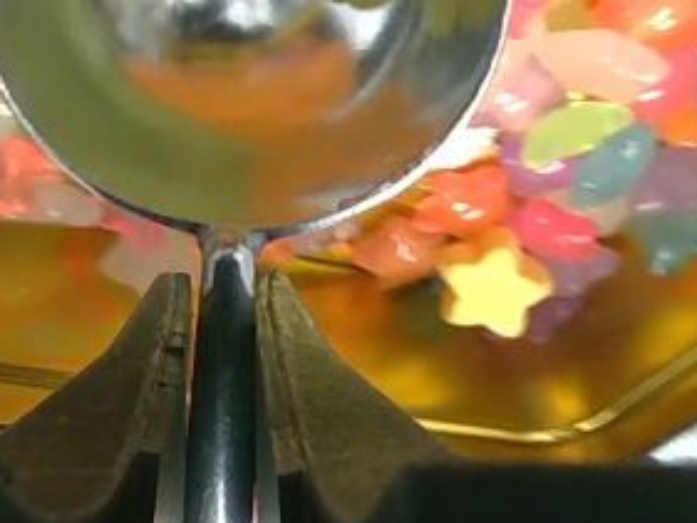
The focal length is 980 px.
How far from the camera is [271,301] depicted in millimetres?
128

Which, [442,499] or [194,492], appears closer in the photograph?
[442,499]

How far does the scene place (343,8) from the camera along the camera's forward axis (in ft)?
0.37

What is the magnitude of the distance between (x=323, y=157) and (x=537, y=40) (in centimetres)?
6.0

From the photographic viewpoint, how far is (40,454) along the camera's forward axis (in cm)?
7.9

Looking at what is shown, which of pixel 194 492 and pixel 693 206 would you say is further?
pixel 693 206

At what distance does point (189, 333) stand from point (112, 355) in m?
0.01

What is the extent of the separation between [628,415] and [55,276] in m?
0.11

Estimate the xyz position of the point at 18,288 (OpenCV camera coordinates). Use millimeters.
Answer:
(-56, 5, 163)

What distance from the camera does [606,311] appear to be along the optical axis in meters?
0.20

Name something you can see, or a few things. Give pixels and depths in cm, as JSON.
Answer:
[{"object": "shiny metal scoop", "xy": [184, 35], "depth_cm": 11.2}]

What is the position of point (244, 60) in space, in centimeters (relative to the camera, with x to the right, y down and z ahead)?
(-1.2, -2.4, 11.4)

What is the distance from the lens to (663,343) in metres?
0.20

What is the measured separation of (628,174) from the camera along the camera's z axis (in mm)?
186

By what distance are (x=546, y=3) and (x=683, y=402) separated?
0.08m

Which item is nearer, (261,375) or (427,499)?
(427,499)

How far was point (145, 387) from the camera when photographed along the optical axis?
0.10 meters

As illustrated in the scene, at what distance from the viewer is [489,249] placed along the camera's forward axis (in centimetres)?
19.3
